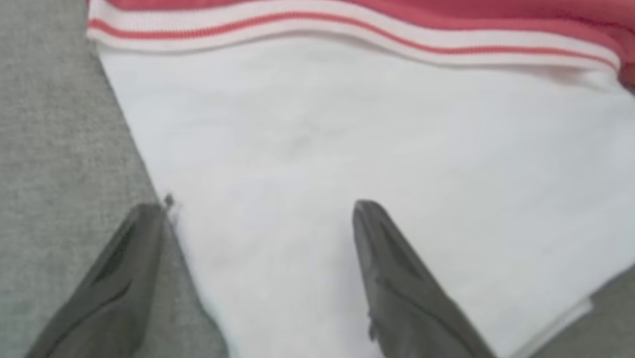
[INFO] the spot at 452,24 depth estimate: 0.152m
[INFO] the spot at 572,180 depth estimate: 0.124m
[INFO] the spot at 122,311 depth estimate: 0.073m
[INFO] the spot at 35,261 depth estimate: 0.091m
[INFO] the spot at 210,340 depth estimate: 0.091m
